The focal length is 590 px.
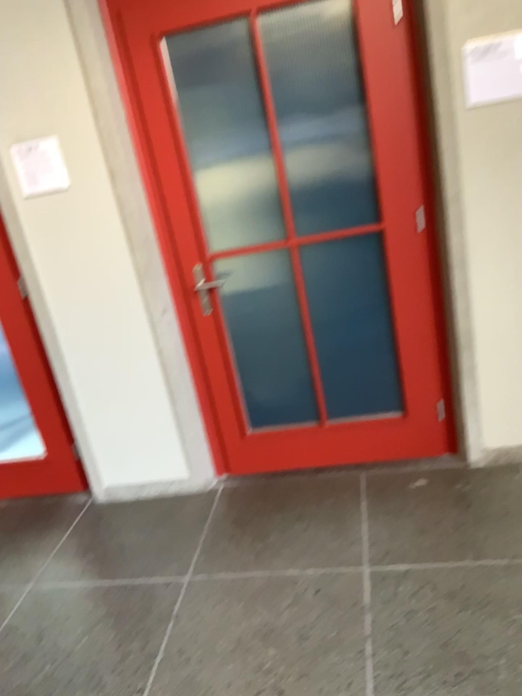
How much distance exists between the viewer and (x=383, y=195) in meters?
2.36

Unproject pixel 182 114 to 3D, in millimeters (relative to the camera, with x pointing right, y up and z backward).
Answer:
(-459, 1333, -3367)

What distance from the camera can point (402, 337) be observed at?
2549 mm

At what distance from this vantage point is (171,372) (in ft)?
8.82

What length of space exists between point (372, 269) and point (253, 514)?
1.18 metres

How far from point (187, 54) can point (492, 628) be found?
3.13 meters

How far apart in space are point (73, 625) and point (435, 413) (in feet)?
5.68

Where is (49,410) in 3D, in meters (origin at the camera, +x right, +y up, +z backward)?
(-1.07, -0.32, -2.95)

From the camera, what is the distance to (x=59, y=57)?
90.4 inches

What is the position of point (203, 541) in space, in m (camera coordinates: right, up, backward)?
(-0.24, -0.82, -2.46)

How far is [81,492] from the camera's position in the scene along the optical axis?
10.1ft

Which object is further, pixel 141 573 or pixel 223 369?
pixel 223 369

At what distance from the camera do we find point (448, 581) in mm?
1993

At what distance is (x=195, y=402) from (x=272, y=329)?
958 mm

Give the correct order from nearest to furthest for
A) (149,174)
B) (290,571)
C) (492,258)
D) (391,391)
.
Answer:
(290,571)
(492,258)
(149,174)
(391,391)

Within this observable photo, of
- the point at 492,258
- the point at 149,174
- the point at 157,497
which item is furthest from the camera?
the point at 157,497

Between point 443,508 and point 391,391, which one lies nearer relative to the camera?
point 443,508

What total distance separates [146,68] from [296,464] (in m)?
1.87

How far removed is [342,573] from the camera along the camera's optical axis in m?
2.12

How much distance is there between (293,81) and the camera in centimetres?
230

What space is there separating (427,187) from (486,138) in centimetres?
28

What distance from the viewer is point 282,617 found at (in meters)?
1.98

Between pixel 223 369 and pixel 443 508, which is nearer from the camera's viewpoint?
pixel 443 508
